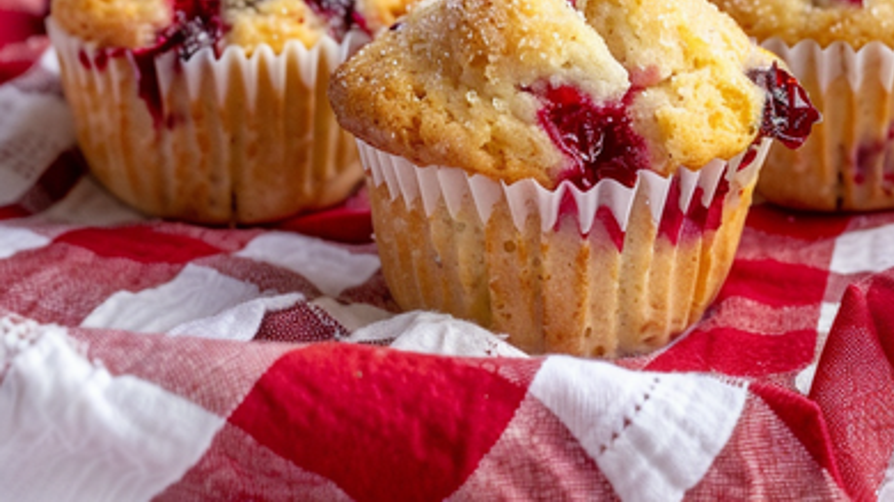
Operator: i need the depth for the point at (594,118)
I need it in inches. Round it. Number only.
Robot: 15
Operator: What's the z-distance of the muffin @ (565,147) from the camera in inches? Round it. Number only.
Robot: 14
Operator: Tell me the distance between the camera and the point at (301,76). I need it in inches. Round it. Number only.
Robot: 17
